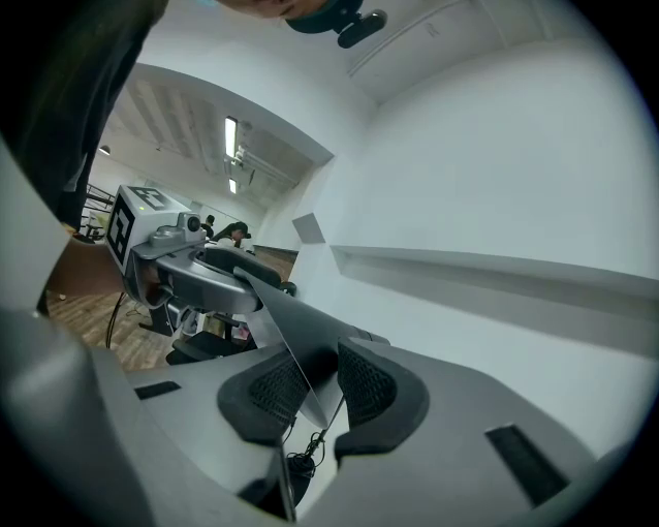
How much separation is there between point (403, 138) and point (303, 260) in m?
1.045

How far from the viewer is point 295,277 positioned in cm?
112.7

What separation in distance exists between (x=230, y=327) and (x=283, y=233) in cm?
147.5

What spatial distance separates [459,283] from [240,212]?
6.421m

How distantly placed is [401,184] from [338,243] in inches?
17.98

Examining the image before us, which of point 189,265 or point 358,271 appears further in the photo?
point 358,271

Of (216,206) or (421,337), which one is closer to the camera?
(421,337)

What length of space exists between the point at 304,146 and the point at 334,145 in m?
0.229

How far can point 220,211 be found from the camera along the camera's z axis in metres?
4.831

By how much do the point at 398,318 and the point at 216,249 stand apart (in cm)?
67.5

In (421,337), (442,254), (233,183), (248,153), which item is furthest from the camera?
(233,183)

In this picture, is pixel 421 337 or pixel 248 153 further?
pixel 248 153

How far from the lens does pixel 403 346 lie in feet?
1.808

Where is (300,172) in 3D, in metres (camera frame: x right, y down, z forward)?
(-0.596, -1.857, 2.862)

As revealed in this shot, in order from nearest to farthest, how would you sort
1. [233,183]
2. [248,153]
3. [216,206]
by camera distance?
[248,153] < [233,183] < [216,206]

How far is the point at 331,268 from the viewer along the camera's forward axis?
38.69 inches

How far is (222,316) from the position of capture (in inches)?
44.54

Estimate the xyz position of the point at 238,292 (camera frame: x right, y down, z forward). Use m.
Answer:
(-0.073, 0.024, 0.113)

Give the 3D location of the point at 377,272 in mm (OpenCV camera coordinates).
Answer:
(251, 46, 795)

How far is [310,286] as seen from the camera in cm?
92.6

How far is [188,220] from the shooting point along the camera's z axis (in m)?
0.134

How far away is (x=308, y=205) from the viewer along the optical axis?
1.016 metres

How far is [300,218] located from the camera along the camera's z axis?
106.8cm
